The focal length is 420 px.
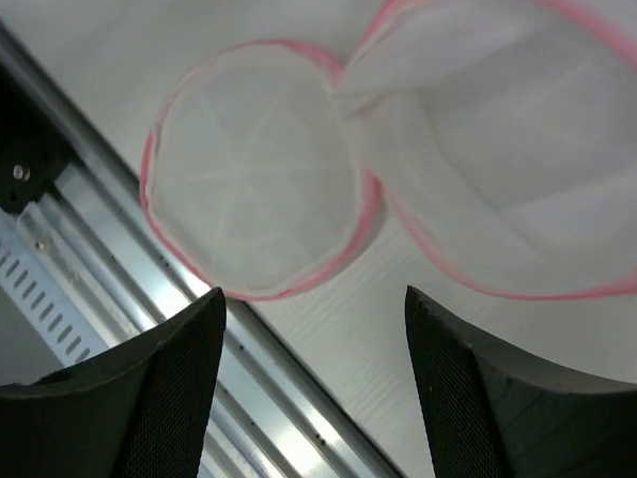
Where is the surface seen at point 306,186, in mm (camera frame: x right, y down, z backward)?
(-8, -32, -258)

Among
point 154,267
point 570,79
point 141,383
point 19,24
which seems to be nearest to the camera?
point 141,383

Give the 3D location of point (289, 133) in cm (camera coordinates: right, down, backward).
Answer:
(-1.8, -6.6, -26.0)

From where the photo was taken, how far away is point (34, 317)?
0.306 metres

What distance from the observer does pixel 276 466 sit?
26.5 centimetres

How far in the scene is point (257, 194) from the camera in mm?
266

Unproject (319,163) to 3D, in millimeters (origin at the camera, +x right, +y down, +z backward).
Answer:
(0, -46, -256)

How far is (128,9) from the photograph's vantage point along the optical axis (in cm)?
28.6

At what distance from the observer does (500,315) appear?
23.4cm

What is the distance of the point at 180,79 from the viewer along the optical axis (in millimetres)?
278

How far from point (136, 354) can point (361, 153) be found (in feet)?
0.619

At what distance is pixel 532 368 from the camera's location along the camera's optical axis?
0.079 meters

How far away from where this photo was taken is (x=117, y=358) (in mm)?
86

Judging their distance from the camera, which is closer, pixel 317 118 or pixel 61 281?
pixel 317 118

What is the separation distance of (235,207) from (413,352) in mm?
167

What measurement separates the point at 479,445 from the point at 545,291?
0.175 metres

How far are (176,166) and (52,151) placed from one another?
93 millimetres

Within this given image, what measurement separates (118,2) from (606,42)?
0.307 meters

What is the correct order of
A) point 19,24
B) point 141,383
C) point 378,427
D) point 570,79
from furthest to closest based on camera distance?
point 19,24 > point 378,427 > point 570,79 > point 141,383

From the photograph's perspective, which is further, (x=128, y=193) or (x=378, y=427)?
(x=128, y=193)

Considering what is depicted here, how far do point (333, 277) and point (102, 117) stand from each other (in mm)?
199

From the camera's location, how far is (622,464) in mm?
48

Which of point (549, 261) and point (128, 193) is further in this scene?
point (128, 193)
